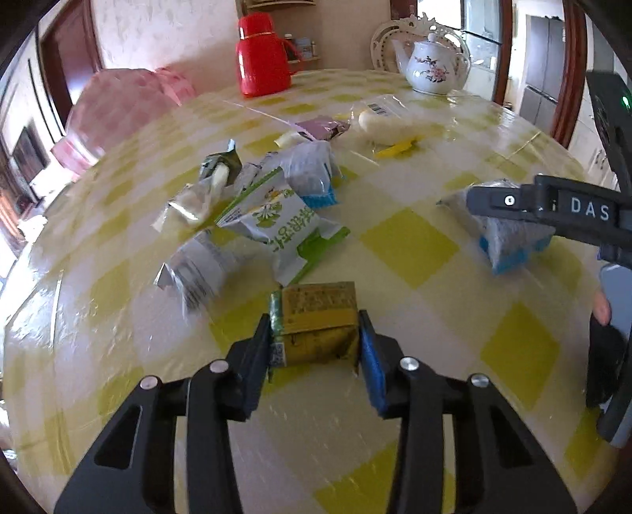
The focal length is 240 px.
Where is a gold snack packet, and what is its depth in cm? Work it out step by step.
Location: (316, 320)
Edge pixels: (272, 325), (358, 323)
Apparent span = sqrt((358 - 272)**2 + (325 - 323)**2) = 86 px
Physical span ~ 3.9 cm
Depth = focal length * physical span / apparent span = 240 * 3.9 / 86 = 10.9 cm
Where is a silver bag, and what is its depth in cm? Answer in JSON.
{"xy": [198, 269], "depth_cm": 12.9}
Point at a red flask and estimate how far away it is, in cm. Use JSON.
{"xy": [263, 55], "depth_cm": 42.2}
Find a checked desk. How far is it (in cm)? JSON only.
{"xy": [411, 245], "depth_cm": 16.0}
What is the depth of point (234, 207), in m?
0.152
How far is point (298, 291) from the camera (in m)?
0.114
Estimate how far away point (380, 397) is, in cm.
6.8
